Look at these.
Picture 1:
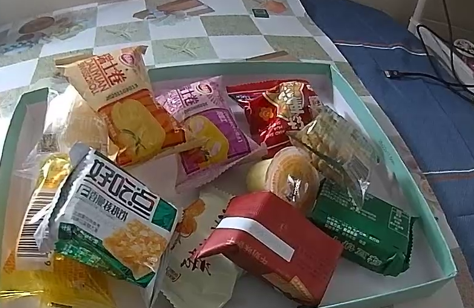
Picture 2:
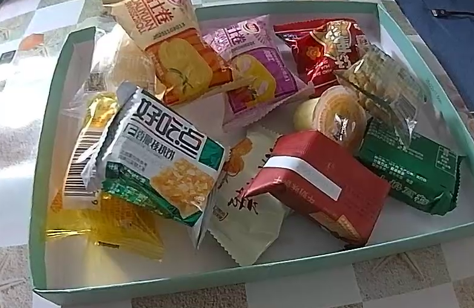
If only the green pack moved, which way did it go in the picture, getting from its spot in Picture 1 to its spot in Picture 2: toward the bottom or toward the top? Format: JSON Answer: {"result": "toward the top"}
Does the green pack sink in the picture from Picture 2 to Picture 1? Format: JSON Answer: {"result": "yes"}
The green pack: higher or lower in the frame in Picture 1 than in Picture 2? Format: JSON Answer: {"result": "lower"}
